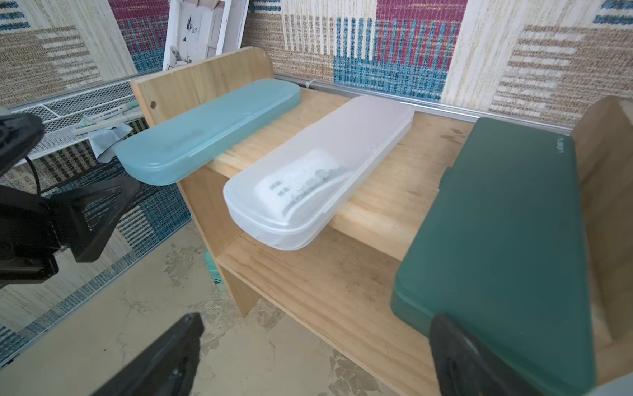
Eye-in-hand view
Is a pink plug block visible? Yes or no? no
